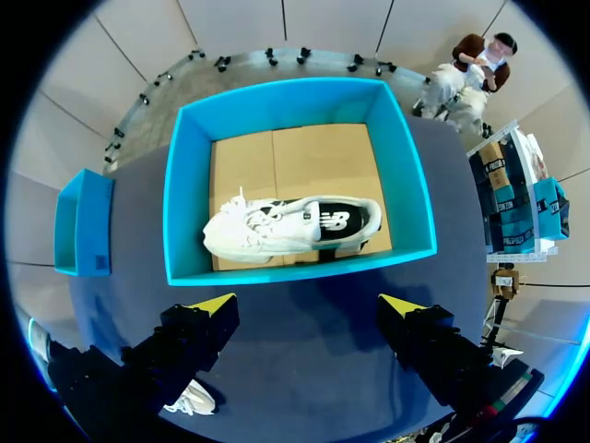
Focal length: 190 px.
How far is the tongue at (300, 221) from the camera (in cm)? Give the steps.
Real size: about 5.6 cm
Opposite edges: (278, 221), (319, 221)
Size in the image = 319 - 278 = 41 px
Distance from the camera = focal length * real size / size in the image = 190 * 5.6 / 41 = 26.0 cm
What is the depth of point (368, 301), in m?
0.346
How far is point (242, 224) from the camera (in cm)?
26.8
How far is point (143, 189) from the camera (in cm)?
37.2
